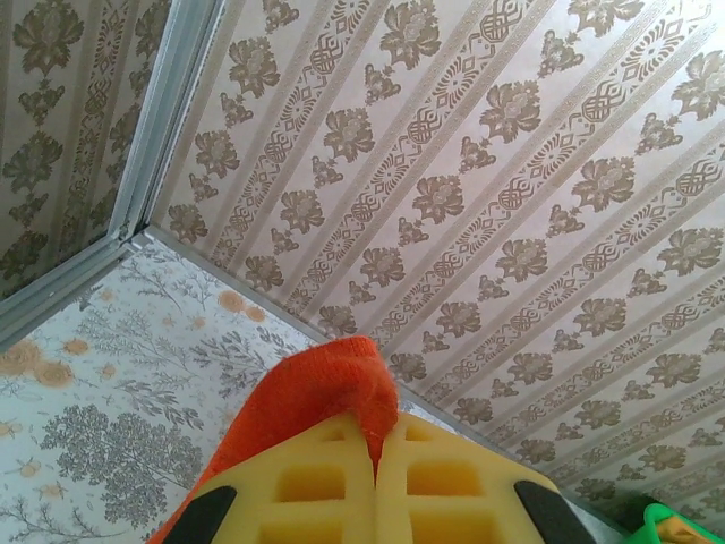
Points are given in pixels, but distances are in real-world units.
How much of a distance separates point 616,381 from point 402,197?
16.80 inches

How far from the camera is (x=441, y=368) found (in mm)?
724

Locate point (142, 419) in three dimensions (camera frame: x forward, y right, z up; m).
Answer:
(0.480, -0.246, -0.161)

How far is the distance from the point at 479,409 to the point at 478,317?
7.60 inches

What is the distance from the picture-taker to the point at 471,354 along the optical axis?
694 mm

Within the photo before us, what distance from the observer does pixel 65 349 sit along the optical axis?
48.5cm

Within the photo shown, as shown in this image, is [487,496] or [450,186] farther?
[450,186]

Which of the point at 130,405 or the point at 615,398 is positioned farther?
the point at 615,398

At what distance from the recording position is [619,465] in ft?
2.450

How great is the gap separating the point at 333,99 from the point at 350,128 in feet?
0.132

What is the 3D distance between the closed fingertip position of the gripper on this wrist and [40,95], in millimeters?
465

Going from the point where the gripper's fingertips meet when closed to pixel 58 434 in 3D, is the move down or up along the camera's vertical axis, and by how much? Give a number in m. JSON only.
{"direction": "down", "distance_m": 0.125}

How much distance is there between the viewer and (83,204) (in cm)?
56.7

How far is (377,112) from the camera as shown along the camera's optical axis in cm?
53.4

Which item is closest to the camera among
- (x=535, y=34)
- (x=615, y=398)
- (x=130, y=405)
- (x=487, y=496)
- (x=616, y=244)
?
(x=487, y=496)

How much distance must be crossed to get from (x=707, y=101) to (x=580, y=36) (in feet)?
0.484

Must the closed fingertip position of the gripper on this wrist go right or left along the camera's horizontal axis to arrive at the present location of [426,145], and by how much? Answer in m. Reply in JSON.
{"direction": "right", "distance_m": 0.072}

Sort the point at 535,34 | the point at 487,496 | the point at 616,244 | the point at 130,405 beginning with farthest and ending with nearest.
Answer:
the point at 616,244 → the point at 130,405 → the point at 535,34 → the point at 487,496

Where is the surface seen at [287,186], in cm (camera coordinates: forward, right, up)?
(61.5, -11.0, 12.0)

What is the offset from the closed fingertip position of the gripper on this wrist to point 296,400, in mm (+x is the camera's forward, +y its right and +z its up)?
(2, -17, 6)

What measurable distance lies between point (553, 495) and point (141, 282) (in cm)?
63.0

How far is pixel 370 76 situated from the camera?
1.684 ft

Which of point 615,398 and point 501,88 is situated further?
point 615,398

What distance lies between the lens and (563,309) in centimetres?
61.7

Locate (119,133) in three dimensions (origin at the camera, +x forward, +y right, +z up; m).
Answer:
(0.543, -0.307, 0.173)

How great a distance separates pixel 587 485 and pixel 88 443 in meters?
0.791

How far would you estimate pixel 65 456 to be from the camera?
1.380 ft
